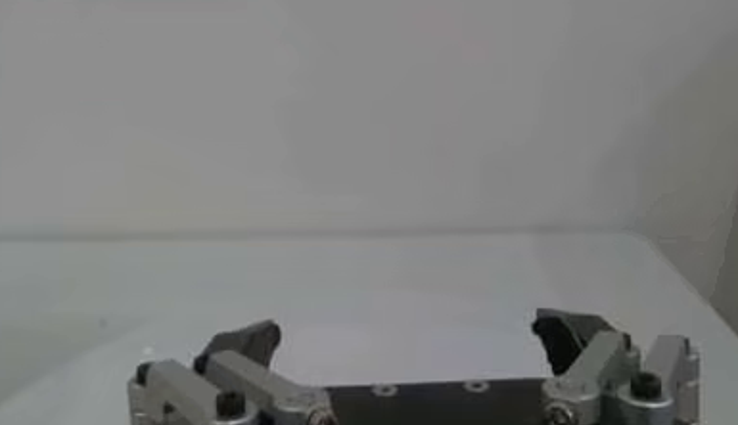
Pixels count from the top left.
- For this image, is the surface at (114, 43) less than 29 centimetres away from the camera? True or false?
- False
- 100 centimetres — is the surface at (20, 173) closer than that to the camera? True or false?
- True
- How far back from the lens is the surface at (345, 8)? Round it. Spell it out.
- Fifty centimetres
